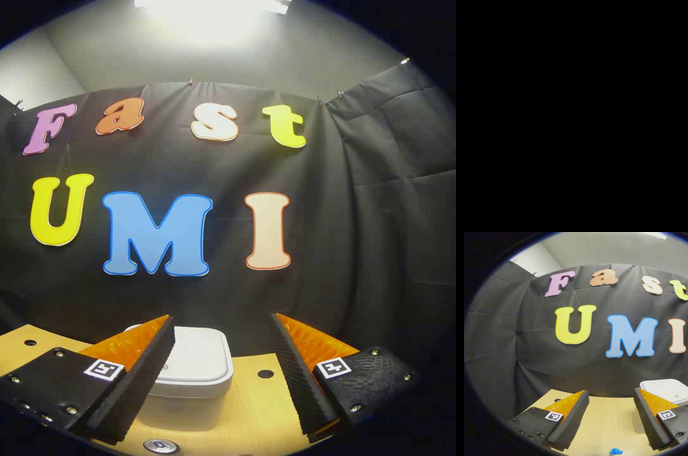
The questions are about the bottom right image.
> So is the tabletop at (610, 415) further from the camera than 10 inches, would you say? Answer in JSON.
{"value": true}
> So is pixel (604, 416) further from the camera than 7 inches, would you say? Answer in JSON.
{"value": true}
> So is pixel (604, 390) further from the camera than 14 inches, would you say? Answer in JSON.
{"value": true}
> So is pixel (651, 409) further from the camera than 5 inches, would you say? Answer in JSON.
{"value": false}
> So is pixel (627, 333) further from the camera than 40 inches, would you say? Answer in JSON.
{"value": false}
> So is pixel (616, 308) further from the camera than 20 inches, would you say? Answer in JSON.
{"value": true}
